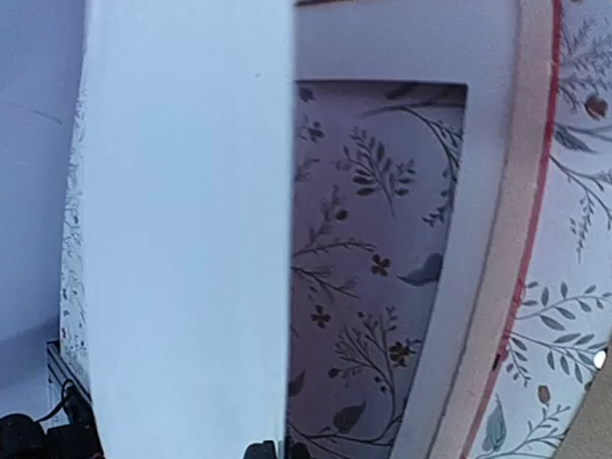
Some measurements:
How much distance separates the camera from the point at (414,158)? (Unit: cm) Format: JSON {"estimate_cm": 23.4}
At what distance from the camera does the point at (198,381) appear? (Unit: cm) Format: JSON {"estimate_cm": 19.5}
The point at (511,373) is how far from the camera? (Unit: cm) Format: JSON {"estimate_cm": 19.8}
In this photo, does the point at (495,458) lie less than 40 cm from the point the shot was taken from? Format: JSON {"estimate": true}
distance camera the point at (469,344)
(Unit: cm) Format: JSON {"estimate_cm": 20.8}
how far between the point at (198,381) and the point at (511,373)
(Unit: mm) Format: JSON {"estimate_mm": 149}
